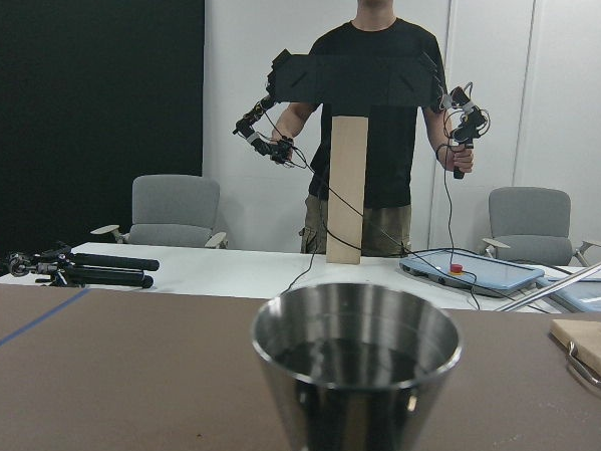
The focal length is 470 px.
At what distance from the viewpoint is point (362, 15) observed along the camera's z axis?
1.56 m

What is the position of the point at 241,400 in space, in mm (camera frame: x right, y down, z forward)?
(-53, 157, 419)

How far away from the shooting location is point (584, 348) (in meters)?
0.51

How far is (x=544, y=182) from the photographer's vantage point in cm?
249.4

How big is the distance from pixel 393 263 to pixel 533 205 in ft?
4.65

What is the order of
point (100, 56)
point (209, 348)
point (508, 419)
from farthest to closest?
point (100, 56), point (209, 348), point (508, 419)

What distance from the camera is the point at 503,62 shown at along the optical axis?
94.07 inches

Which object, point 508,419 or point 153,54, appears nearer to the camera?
point 508,419

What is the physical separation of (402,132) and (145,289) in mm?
954

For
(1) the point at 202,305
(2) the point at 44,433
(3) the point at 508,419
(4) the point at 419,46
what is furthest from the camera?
(4) the point at 419,46

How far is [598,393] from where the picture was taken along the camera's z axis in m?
0.44

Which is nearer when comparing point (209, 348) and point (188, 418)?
point (188, 418)

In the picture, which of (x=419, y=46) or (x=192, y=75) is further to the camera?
(x=192, y=75)

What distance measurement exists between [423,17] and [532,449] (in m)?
2.40

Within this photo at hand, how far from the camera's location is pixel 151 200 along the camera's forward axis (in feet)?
7.57

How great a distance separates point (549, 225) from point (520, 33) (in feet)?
3.25

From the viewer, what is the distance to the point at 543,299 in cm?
102.7

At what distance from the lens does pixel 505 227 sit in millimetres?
2357

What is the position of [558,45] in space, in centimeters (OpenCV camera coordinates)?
(132.0, -92.0, 236.2)

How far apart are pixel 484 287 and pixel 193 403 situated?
79.5 cm

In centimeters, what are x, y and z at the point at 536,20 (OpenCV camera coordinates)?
(119.4, -103.7, 233.9)

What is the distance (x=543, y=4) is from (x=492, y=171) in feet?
2.83

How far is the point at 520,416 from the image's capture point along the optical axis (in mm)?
404
